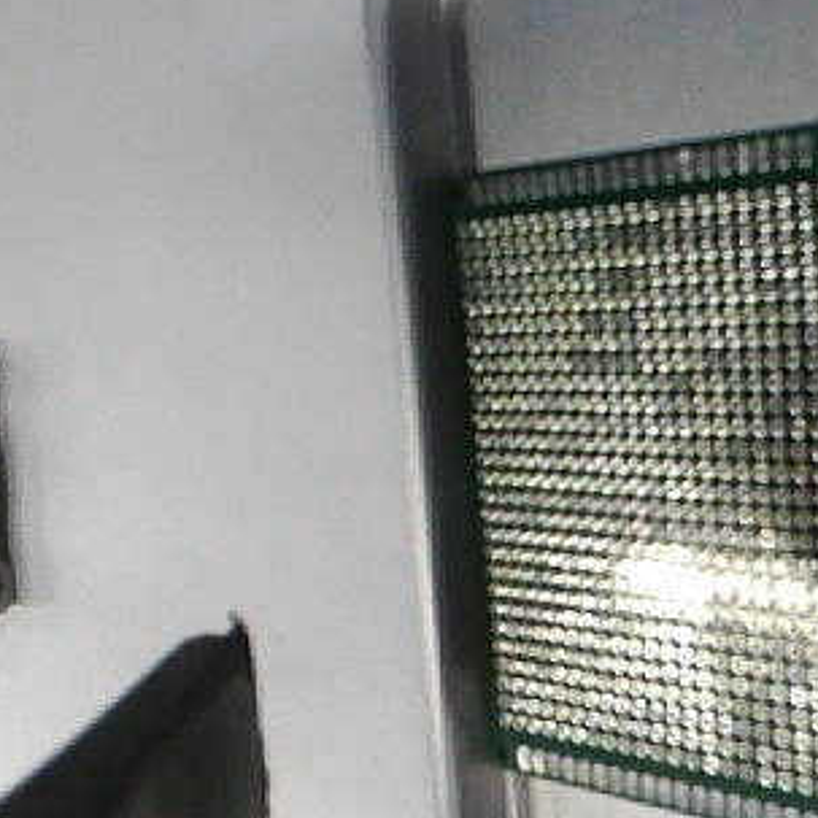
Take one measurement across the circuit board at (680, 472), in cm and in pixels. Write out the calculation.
Real span ≈ 7.8 cm
Endpoints: (659, 150), (704, 816)
Span in the image = √((704 − 659)² + (816 − 150)²) = 668 px
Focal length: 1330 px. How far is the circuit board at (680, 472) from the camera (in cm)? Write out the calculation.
Distance = focal length × real span ÷ span in the image = 1330 × 7.8 ÷ 668 = 15.5 cm
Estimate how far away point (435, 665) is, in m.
0.17
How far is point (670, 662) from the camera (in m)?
0.16
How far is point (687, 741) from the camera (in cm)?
15.8
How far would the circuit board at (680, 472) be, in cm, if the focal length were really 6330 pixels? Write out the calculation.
Distance = focal length × real span ÷ span in the image = 6330 × 7.8 ÷ 668 = 73.9 cm
